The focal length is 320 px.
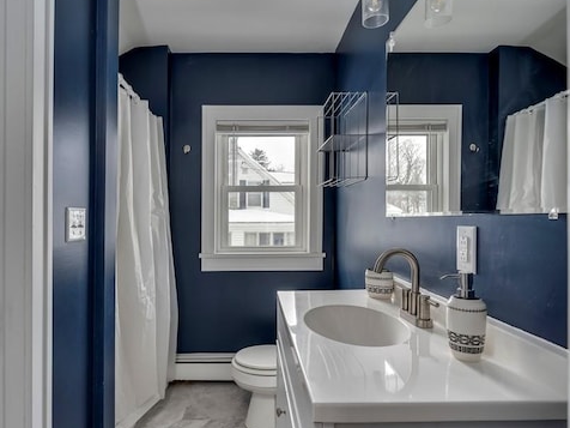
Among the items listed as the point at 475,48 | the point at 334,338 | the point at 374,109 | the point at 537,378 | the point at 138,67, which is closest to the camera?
the point at 537,378

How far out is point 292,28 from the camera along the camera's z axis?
6.85 ft

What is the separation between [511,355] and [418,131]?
30.5 inches

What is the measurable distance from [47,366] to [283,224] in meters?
1.78

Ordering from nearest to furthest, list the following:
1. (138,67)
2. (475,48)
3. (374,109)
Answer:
(475,48), (374,109), (138,67)

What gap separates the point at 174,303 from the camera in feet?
7.06

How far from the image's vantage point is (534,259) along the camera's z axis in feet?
2.68

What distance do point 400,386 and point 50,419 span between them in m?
0.92

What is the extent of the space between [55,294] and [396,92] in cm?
145

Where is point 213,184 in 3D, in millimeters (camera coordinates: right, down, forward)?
(-524, -215, 2288)

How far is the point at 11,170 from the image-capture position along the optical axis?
28.2 inches

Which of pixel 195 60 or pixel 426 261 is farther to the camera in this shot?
pixel 195 60

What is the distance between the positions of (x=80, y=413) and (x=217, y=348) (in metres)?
1.24

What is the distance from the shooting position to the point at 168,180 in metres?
2.24

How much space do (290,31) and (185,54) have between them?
2.52 feet

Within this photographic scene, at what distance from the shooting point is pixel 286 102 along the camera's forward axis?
2.38 metres

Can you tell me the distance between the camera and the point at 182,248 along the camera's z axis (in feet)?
7.41

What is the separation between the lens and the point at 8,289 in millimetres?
712

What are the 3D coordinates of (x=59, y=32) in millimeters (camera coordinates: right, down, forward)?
(-686, -548, 916)

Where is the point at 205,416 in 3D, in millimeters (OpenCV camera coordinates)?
(-474, 1182, 1833)

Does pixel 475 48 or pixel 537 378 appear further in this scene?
pixel 475 48

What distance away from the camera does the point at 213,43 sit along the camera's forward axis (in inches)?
86.5

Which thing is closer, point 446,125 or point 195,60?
point 446,125
